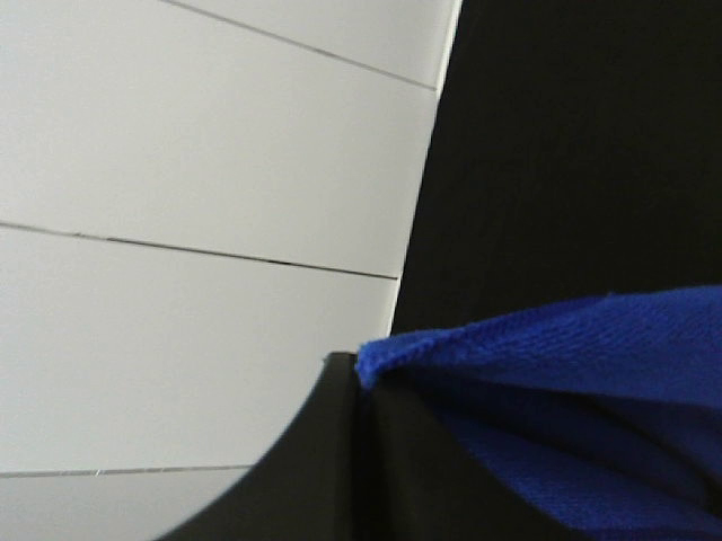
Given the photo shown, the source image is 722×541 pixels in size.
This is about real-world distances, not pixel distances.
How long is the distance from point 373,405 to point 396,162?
3.386ft

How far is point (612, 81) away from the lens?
0.76 metres

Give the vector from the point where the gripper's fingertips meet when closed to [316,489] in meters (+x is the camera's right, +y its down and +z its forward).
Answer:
(-0.005, -0.002, -0.052)

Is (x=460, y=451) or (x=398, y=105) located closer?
(x=460, y=451)

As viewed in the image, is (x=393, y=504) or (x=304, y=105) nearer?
(x=393, y=504)

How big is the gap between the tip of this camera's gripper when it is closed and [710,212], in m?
0.63

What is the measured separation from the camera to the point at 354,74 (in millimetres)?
1042

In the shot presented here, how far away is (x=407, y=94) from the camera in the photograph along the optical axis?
1092mm

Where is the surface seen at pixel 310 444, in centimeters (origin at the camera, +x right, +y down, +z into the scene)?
(-0.7, 2.9, 8.1)

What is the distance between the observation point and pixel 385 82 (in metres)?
1.07

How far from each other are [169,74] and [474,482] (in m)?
0.96

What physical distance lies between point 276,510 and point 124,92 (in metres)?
0.95

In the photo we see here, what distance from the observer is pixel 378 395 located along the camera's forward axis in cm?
9.6

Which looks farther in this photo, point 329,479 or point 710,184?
point 710,184

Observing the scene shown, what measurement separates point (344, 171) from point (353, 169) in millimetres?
19

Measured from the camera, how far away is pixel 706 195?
62.4 centimetres

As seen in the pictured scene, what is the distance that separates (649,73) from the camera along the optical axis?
708 mm

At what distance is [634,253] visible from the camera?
2.287ft

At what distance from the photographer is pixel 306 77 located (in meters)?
1.01

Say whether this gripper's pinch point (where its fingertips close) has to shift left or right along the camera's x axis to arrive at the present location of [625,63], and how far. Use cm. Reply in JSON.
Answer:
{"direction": "right", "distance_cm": 35.2}

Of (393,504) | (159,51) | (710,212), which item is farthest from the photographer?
(159,51)

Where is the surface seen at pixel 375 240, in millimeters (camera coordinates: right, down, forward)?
(33, -10, 1122)

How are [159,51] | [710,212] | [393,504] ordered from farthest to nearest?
[159,51] → [710,212] → [393,504]

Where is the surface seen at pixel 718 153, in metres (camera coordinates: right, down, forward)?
(0.394, -0.101, 0.616)

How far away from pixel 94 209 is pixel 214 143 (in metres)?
0.22

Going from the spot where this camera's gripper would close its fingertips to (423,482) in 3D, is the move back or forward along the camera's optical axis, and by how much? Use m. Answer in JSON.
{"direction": "back", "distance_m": 0.050}

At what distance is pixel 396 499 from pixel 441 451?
13 millimetres
